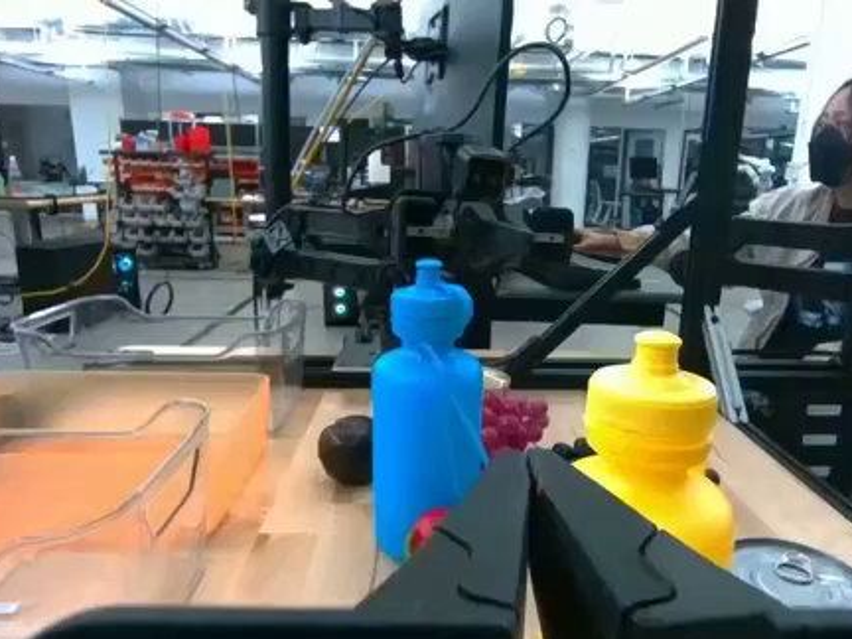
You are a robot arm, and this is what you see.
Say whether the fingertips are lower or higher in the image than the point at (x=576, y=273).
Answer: lower
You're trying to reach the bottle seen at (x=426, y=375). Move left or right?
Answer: left
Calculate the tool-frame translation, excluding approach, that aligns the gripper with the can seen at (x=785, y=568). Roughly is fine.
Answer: 18 cm to the right / 19 cm down
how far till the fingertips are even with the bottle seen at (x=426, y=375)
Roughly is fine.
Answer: approximately 26 cm
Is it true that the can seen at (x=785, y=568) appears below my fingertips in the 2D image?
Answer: yes
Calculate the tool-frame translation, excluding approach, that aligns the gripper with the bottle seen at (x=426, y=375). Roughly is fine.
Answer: 4 cm to the left / 8 cm down
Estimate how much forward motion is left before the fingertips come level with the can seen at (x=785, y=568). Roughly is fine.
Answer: approximately 22 cm
